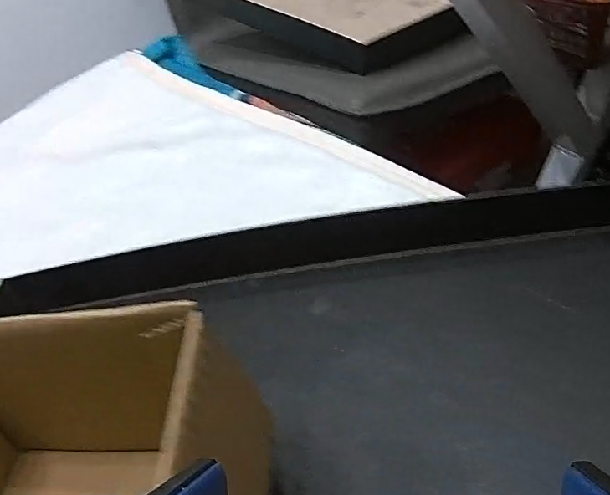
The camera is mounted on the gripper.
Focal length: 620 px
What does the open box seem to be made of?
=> Brown cardboard
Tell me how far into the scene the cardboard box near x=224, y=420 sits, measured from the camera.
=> ~207 mm.
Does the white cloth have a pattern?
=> It looks mostly plain white, with a pale cream or peach border along its edge.
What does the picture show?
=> An open brown box sits on a dark flat surface with a raised black rim, with a white cloth and some grey and dark objects behind it and blue gripper tips at the bottom edge.
